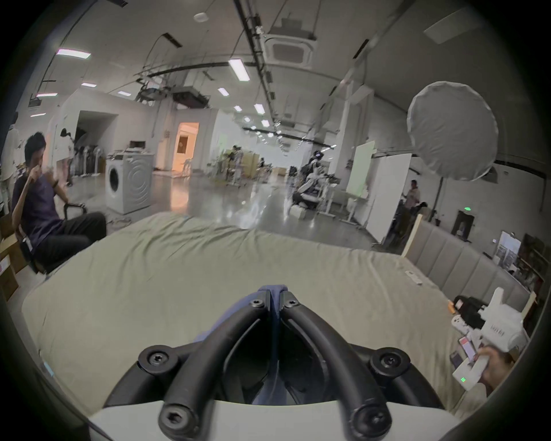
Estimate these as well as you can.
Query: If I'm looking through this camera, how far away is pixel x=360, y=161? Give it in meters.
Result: 3.887 m.
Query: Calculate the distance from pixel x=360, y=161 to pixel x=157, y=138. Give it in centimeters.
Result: 766.2 cm.
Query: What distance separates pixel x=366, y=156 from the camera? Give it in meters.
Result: 3.558 m.
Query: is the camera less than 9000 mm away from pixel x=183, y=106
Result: Yes.
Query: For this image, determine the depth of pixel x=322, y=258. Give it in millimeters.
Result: 888 mm.
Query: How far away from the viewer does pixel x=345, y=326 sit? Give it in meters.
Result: 0.448 m.
